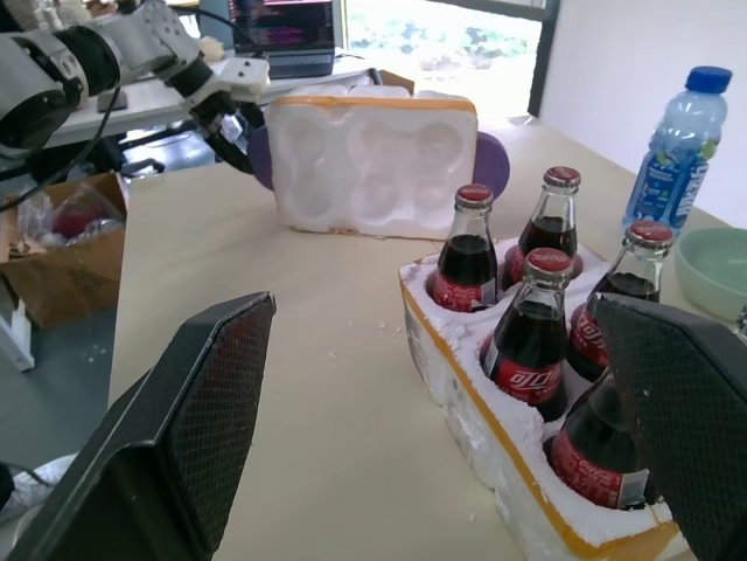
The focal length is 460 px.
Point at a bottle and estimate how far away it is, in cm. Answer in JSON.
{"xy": [685, 139], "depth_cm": 52.2}
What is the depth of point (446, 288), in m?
0.364
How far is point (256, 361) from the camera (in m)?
0.088
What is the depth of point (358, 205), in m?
0.587
